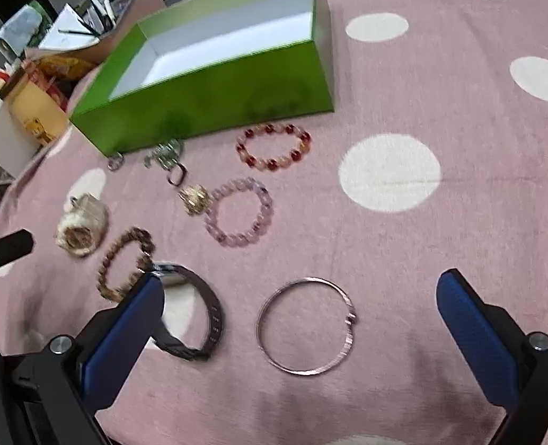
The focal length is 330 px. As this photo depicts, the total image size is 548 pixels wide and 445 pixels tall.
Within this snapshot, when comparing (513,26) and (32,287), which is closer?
(513,26)

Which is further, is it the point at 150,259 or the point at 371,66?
the point at 371,66

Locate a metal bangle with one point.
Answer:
(306, 325)

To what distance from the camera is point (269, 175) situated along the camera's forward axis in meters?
0.26

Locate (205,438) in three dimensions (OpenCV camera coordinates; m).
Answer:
(-0.047, 0.141, 0.175)

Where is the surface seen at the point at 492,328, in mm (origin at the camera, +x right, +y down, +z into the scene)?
(58, 31, 72)

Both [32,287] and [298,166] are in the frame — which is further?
[32,287]

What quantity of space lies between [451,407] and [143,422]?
0.20 m

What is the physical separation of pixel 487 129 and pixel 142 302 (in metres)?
0.25

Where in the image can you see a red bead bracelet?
[274,147]

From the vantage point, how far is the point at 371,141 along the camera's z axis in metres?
0.24

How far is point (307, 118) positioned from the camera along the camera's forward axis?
0.27 m

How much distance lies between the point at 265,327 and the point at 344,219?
0.289 feet

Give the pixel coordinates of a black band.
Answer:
[191, 313]

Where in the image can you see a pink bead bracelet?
[239, 213]

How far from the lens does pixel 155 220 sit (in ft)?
0.91

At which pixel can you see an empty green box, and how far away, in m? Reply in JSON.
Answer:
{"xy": [212, 101], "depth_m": 0.265}

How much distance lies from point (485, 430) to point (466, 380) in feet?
0.11

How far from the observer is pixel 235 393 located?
185mm

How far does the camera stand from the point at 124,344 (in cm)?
8.5

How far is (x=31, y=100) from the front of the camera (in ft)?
1.28

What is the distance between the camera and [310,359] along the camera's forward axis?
0.18 meters
